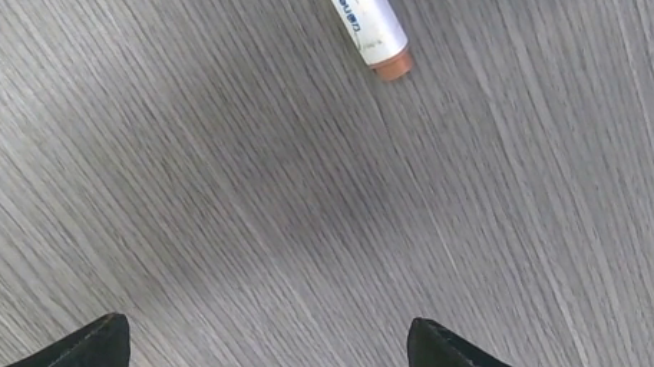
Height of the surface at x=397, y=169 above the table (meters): 0.000
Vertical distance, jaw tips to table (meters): 0.042
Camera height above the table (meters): 0.170
